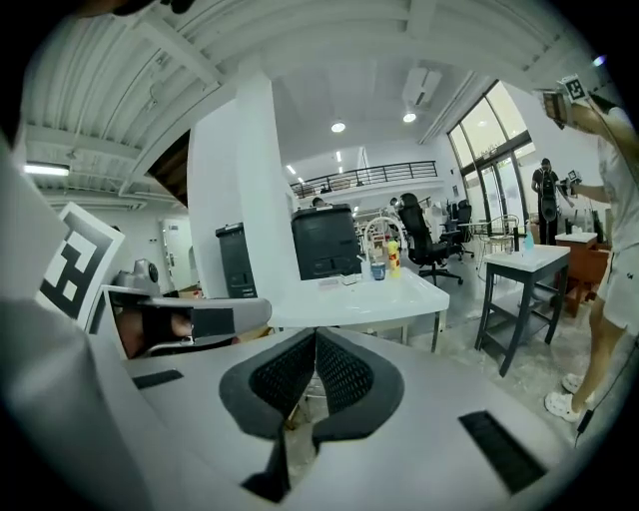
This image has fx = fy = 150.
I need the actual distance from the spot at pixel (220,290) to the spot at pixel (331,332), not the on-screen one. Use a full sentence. The real-world distance between the spot at pixel (220,290) and the spot at pixel (331,332) is approximately 161.7 cm.
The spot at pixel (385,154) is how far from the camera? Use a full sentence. The spot at pixel (385,154) sits 544.4 cm from the camera.
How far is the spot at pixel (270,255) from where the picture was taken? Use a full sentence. The depth of the spot at pixel (270,255) is 81.8 cm.
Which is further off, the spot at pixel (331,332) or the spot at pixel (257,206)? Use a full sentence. Of the spot at pixel (331,332) and the spot at pixel (257,206), the camera is farther from the spot at pixel (257,206).
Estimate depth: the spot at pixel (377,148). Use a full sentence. In this image, the depth of the spot at pixel (377,148) is roughly 545.8 cm.
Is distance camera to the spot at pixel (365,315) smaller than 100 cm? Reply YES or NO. YES
